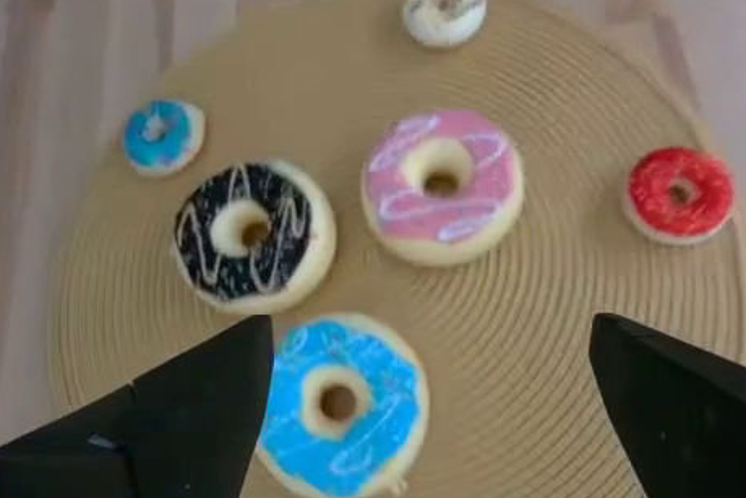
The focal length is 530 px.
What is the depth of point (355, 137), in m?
0.295
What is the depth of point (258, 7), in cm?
33.5
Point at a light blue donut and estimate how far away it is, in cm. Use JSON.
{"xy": [338, 466], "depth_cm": 21.5}
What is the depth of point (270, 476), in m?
0.246
